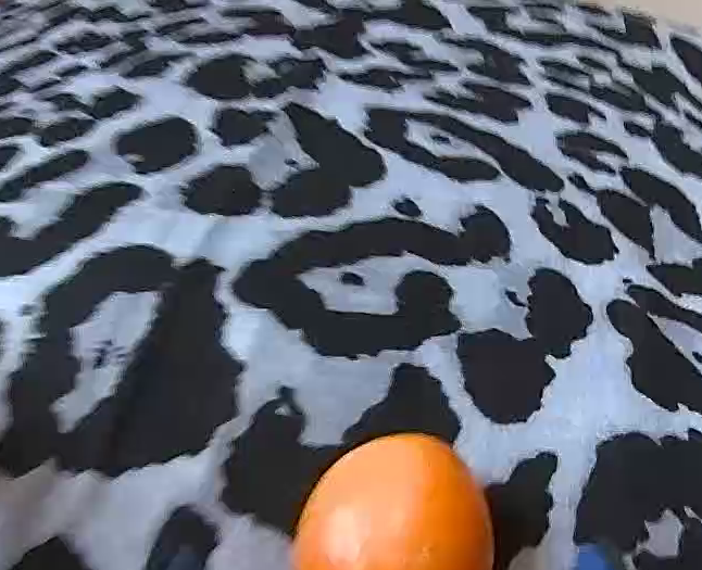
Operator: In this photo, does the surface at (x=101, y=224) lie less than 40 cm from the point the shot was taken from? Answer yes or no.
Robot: yes
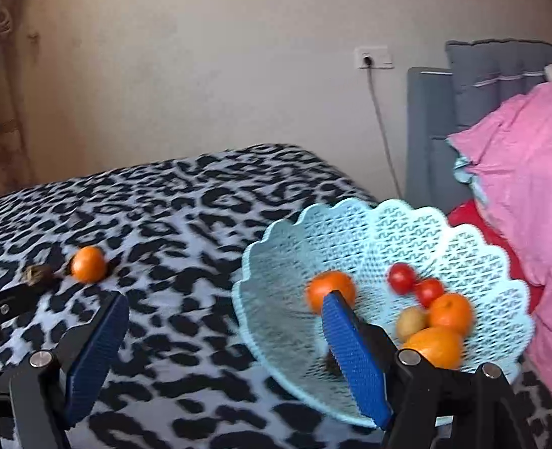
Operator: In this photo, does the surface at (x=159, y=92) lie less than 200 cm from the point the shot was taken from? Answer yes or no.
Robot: yes
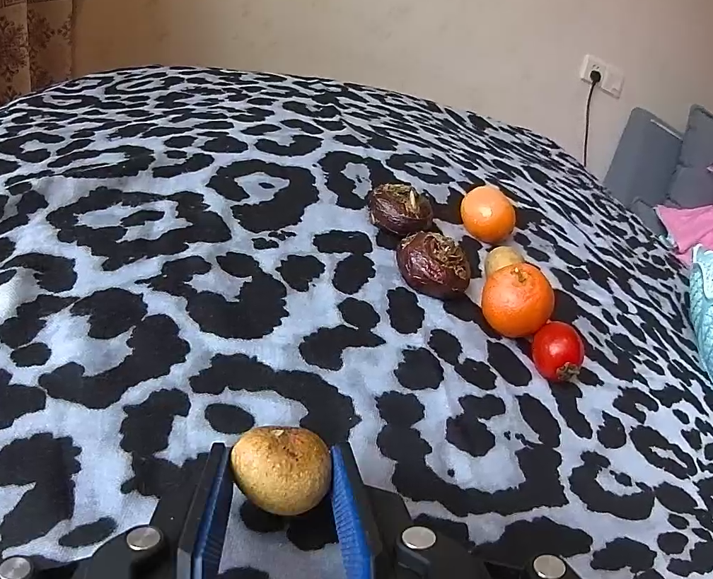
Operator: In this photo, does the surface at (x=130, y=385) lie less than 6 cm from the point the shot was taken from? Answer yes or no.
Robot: no
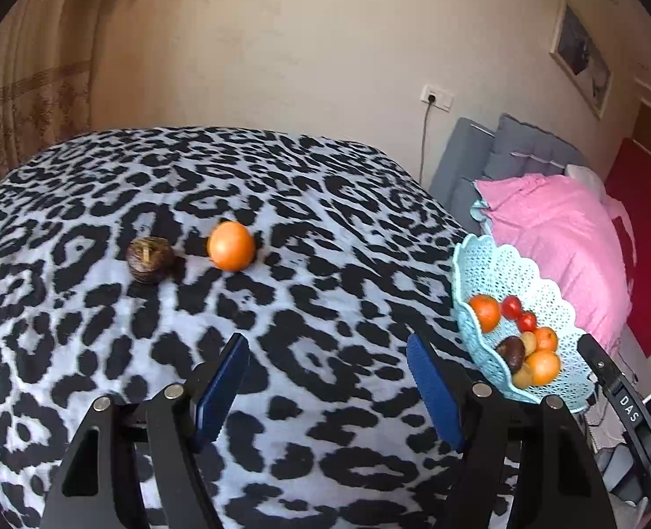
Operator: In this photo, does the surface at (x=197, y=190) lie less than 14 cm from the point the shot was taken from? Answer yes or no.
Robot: no
